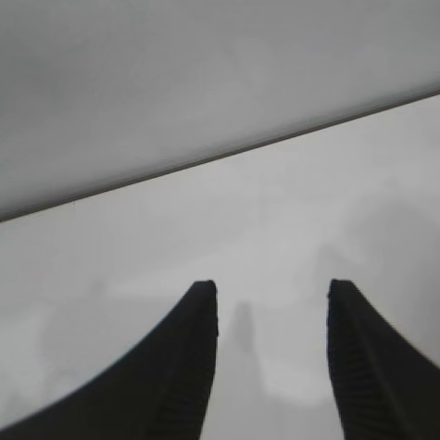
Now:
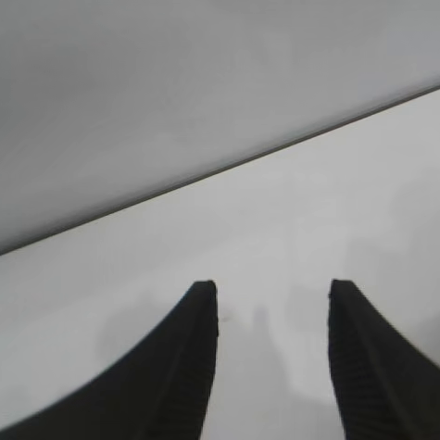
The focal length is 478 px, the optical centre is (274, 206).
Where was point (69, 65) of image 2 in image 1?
[22, 32]
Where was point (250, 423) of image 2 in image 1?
out of view
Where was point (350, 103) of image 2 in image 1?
[331, 109]
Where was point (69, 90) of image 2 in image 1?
[21, 62]
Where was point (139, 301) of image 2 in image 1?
[86, 306]
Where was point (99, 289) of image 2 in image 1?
[41, 289]
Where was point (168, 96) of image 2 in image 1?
[135, 81]
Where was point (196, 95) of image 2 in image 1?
[168, 84]
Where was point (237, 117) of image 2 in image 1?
[211, 112]
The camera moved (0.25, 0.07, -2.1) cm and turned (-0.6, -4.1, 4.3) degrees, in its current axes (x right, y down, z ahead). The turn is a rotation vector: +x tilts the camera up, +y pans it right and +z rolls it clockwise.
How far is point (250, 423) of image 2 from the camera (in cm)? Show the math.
In image 1: out of view, so can't triangulate
Estimated depth ~ 26.7 cm
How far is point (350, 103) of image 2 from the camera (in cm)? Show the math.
In image 1: (331, 109)
Lens distortion: small
Corrected for the turn = (331, 109) rotated by (0.6, 4.1, -4.3) degrees = (358, 97)
Disparity in x = 358 - 350 = 8 px, too small to triangulate
Estimated depth ~ 33.9 cm
